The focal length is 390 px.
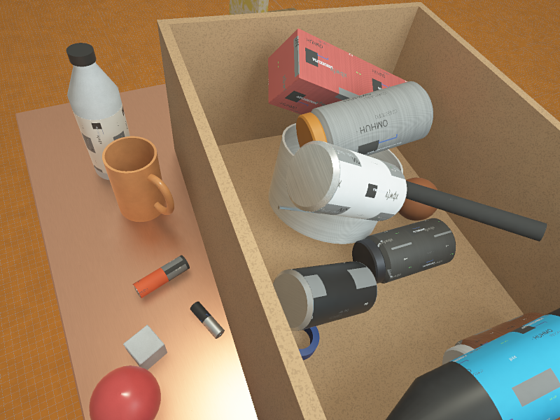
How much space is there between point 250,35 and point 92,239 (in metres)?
0.353

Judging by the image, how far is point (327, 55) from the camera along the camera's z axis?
49.3 cm

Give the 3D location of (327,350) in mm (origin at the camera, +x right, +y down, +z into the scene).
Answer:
(58, 171, 472)

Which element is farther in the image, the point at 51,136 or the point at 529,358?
the point at 51,136

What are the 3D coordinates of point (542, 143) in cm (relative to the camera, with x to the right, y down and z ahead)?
(31.0, -7.8, 45.7)

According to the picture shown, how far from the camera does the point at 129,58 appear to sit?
2.253 m

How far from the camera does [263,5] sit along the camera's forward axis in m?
1.714

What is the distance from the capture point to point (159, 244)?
1.763 ft

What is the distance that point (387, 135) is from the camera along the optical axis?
436 millimetres

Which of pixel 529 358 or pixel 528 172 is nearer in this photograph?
pixel 529 358

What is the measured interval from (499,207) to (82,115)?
1.874 feet

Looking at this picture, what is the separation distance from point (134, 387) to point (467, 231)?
0.504 meters

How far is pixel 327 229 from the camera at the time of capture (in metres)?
0.498

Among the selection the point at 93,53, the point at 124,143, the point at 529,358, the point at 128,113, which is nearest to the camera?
the point at 529,358

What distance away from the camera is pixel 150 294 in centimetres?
49.2

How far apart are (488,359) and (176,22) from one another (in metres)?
0.502

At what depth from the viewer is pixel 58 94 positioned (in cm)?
199.5

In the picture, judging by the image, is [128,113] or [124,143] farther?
[128,113]

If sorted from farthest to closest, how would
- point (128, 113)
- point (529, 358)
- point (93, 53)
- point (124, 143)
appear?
point (128, 113) → point (124, 143) → point (93, 53) → point (529, 358)

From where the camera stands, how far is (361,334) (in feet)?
1.604

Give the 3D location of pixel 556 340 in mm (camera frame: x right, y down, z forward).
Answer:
(246, 116, 343)

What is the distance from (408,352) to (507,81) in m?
0.362

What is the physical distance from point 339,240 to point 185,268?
0.677 feet
